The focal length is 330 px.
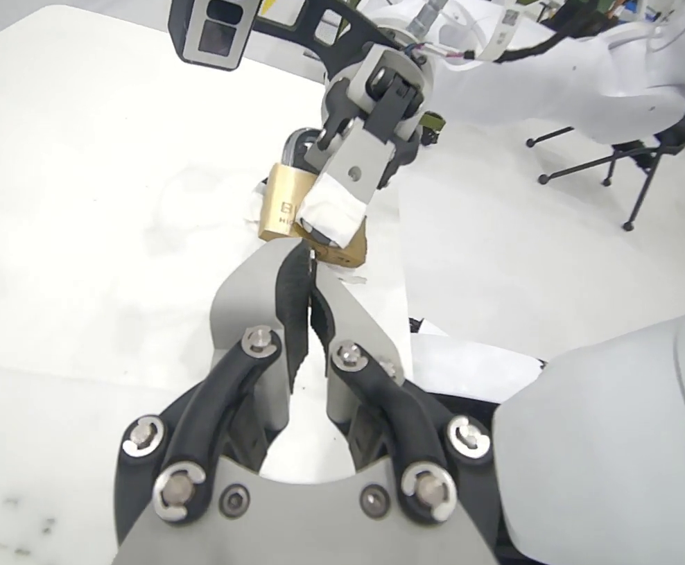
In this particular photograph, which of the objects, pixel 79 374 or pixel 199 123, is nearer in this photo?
pixel 79 374

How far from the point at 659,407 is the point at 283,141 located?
0.46 metres

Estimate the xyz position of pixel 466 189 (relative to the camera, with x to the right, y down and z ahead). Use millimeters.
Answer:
(644, -484, 1749)

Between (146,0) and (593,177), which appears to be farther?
(593,177)

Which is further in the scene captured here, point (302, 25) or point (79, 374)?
point (79, 374)

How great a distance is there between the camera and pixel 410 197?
1529mm

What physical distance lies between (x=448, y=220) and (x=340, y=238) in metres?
1.53

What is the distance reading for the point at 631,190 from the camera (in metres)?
2.59

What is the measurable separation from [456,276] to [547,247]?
2.342 ft

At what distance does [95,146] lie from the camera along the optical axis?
1.061 ft

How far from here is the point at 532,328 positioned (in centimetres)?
135.0

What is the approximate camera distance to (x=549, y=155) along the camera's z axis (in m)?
2.41

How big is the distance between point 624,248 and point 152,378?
8.461ft

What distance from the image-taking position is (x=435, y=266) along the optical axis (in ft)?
4.37

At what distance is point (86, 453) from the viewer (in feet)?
0.64

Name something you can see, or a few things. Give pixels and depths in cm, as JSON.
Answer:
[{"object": "key", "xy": [311, 251], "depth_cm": 12.5}, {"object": "padlock", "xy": [282, 208], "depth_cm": 12.4}]

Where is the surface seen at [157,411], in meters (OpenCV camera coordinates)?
(-0.130, 0.091, 0.223)

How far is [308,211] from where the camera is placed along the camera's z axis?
11.5cm
